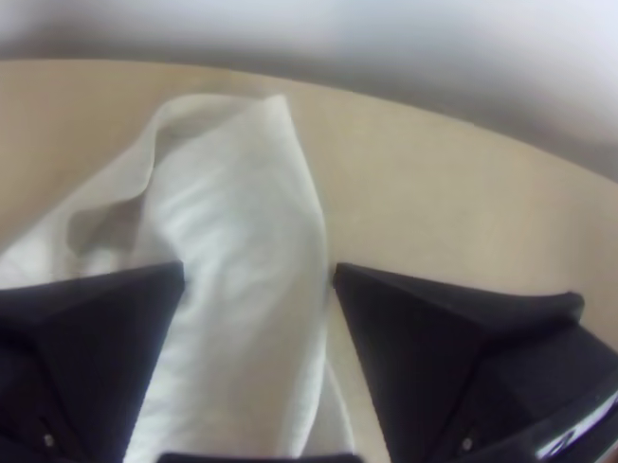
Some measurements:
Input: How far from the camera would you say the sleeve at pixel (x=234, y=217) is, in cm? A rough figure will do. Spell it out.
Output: Eleven centimetres
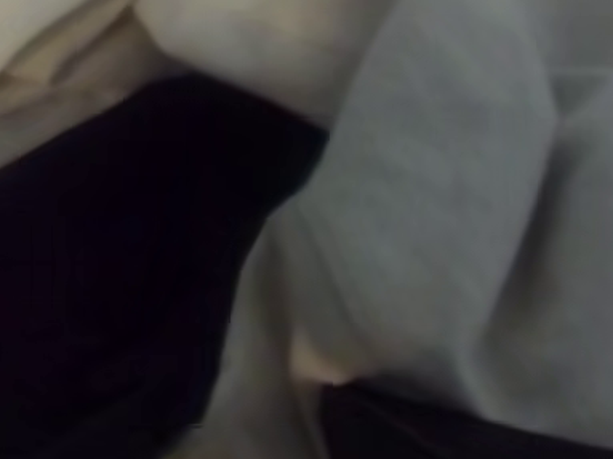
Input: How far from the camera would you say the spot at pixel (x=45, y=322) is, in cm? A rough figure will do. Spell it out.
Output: Fifteen centimetres
